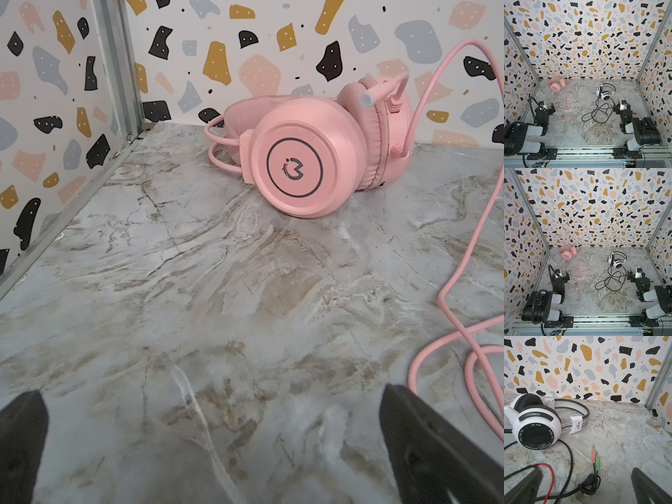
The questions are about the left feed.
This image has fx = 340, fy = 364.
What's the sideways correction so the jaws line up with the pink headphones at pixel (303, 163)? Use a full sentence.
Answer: The lateral shift required before the jaws line up with the pink headphones at pixel (303, 163) is 7.8 centimeters to the right.
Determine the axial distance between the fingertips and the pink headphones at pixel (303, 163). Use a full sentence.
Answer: The pink headphones at pixel (303, 163) lie ahead of the gripper tips, along the gripper axis, by 21.2 centimeters.
